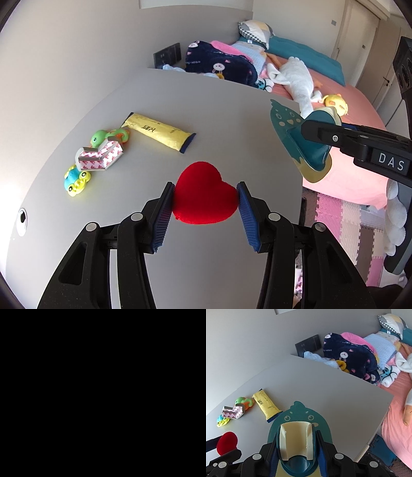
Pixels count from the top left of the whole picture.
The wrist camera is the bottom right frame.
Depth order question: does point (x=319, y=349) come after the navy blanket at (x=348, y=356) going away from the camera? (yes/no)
Yes
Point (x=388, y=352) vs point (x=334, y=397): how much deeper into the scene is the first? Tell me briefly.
Relative to point (x=334, y=397), point (x=388, y=352) is further back by 39.2 centimetres.
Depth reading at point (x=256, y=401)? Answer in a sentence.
From the look of it, point (x=256, y=401) is 32.8 centimetres from the camera.
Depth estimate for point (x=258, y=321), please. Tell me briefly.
The depth at point (x=258, y=321) is 39.6 centimetres.
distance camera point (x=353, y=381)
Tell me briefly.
Point (x=353, y=381) appears at a camera distance of 33.6 centimetres.
